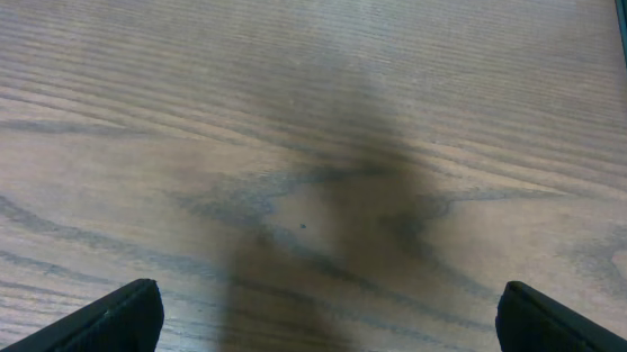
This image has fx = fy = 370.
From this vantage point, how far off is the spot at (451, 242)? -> 20.2 cm
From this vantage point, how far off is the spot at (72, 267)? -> 19.5 cm
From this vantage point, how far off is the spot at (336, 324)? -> 18.7 cm
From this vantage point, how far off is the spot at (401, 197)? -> 21.1 cm
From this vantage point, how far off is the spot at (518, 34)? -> 25.7 cm
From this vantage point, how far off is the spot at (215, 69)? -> 24.0 cm
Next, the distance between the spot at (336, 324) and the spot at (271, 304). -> 3.4 cm
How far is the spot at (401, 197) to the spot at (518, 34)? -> 15.8 cm
